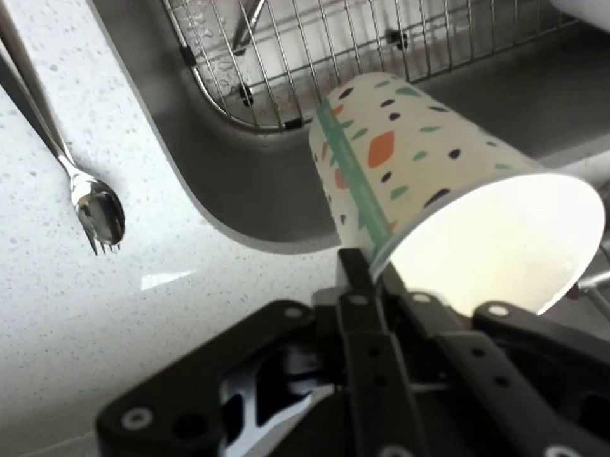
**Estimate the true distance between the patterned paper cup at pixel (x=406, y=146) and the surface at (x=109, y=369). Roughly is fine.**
38 cm

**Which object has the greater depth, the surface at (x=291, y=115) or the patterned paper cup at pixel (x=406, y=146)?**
the surface at (x=291, y=115)

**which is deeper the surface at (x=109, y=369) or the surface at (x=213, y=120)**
the surface at (x=213, y=120)

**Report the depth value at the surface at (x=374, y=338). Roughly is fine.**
10 cm

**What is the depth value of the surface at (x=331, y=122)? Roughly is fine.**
21 cm

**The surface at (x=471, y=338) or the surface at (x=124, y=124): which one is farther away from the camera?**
the surface at (x=124, y=124)

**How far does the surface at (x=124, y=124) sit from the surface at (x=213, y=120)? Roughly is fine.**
24 cm

